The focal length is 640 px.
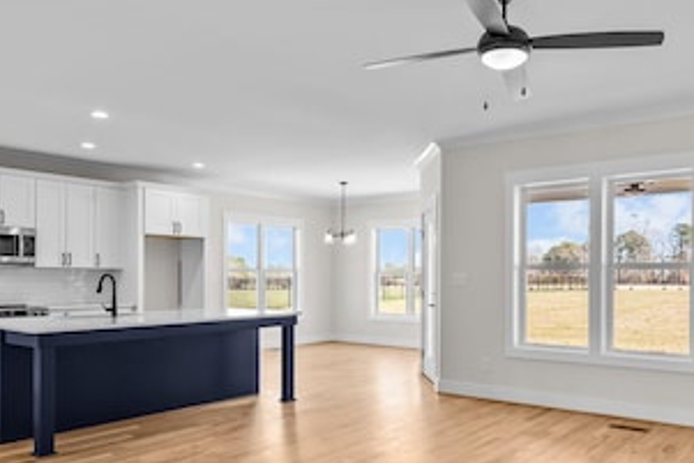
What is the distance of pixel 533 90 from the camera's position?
4.91 metres

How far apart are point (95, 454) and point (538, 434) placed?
10.4ft

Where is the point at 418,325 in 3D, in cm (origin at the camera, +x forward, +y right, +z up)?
(1058, 124, -161)

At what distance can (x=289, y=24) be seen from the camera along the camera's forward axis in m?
3.81

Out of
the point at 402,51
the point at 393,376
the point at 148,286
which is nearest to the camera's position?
the point at 402,51

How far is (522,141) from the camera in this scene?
20.2ft

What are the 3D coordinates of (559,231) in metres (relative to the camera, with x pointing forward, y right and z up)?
(5.92, 2.04, -0.01)

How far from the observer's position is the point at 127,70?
15.8 ft

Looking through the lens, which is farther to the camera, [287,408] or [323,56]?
[287,408]

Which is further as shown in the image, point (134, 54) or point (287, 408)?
point (287, 408)

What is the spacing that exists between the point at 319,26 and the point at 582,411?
3937 mm

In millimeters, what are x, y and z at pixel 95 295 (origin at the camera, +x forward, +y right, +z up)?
(8500, -3121, -856)

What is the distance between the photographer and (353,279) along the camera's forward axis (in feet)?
37.8

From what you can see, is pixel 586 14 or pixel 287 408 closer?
pixel 586 14

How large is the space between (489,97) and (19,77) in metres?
3.48

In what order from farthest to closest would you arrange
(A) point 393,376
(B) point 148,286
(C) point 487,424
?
(B) point 148,286, (A) point 393,376, (C) point 487,424

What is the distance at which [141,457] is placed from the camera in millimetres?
4338

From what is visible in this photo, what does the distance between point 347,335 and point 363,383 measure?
4.31 metres

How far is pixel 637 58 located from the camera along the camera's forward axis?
412cm

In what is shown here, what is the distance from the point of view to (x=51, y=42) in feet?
14.1

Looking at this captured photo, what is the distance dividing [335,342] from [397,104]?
22.6 ft

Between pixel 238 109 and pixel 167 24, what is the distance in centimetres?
184

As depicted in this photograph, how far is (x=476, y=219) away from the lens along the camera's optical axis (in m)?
6.48
